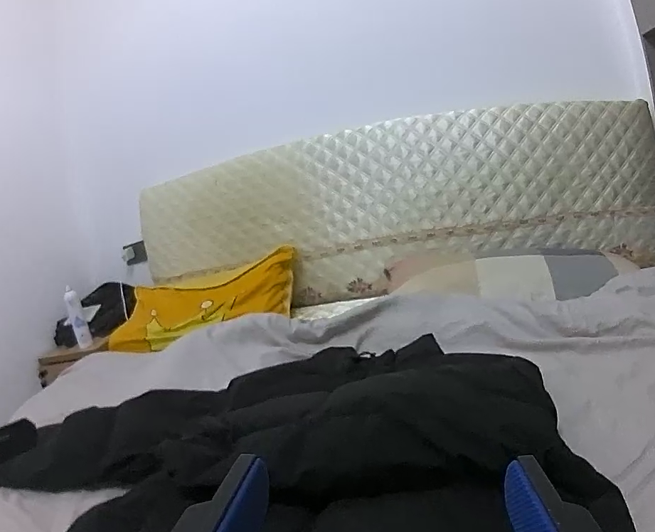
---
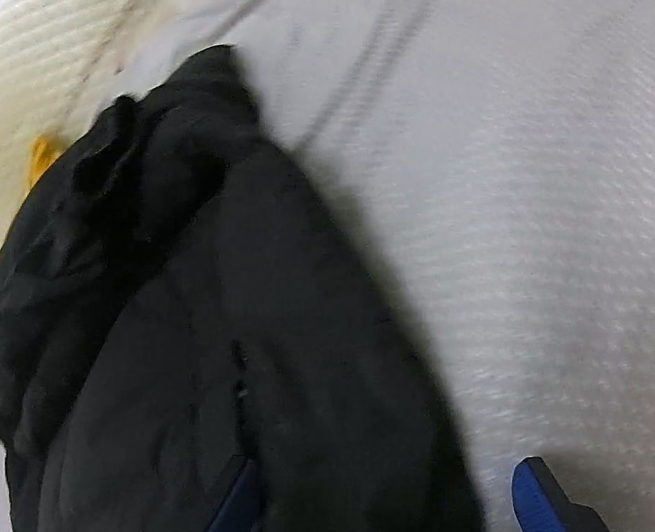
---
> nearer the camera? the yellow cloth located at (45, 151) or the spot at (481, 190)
spot at (481, 190)
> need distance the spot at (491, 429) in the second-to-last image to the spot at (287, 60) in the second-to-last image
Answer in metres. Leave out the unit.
1.26
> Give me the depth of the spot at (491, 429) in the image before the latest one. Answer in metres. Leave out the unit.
0.35
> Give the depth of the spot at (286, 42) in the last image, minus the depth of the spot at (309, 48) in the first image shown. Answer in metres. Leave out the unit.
-0.89
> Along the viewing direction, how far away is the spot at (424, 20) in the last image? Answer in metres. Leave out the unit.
0.24
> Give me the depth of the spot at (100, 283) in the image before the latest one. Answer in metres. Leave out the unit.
1.68
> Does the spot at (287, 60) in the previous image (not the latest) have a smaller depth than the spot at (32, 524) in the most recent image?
No.
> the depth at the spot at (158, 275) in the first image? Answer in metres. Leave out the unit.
1.45
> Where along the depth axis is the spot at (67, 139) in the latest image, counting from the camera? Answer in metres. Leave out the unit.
1.00
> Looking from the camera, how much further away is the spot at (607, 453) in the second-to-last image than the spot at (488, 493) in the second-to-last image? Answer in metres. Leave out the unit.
0.06
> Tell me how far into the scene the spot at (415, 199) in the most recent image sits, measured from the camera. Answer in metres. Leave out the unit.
0.19
